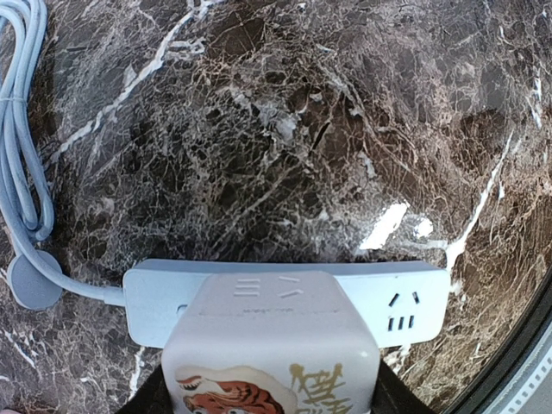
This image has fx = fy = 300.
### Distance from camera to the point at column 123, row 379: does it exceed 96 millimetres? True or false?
True.

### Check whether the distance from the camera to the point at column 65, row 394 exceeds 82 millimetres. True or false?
True.

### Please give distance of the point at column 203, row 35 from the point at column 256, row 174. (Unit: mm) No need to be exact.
86 millimetres.

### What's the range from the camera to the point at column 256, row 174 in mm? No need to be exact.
156 millimetres.

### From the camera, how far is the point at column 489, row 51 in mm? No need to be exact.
153 millimetres.

